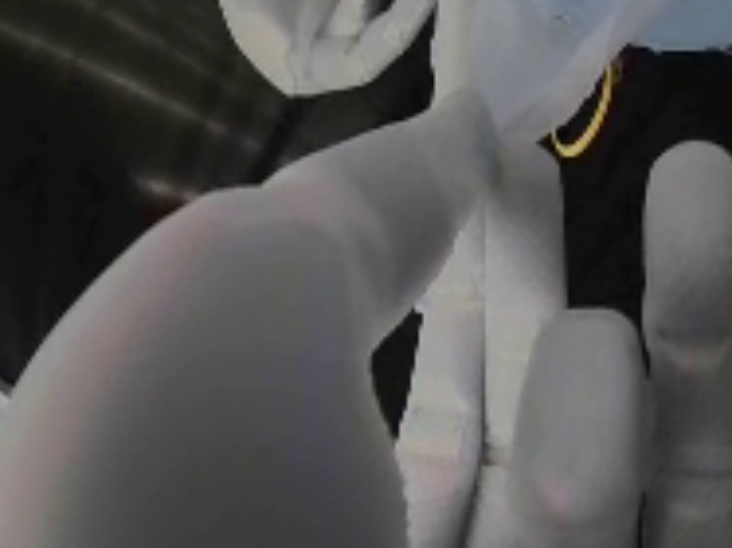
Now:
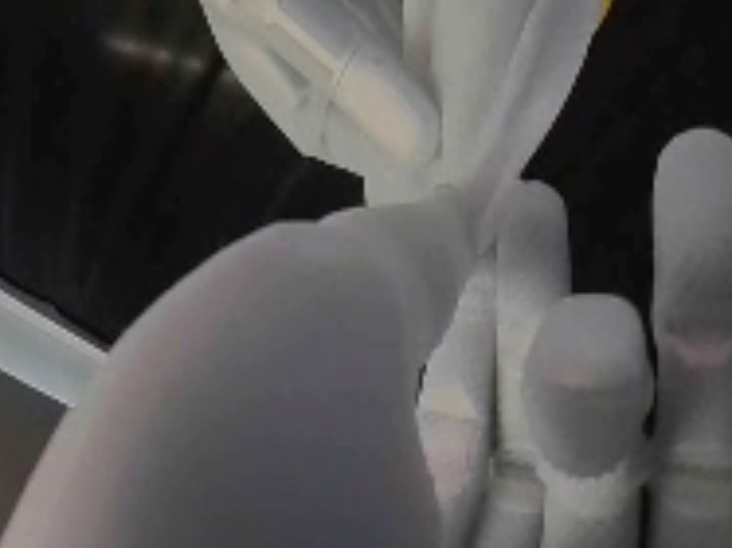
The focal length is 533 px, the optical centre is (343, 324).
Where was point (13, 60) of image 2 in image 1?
[51, 194]
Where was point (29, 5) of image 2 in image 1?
[68, 143]
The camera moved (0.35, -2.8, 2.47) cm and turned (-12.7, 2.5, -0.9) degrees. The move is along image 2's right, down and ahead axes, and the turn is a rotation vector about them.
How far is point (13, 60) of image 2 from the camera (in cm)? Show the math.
Same point in image 1: (51, 194)
Lens distortion: too large to triangulate
Estimated depth ≈ 102.1 cm
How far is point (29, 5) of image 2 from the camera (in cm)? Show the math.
Same point in image 1: (68, 143)
Lens distortion: too large to triangulate
Estimated depth ≈ 95.2 cm
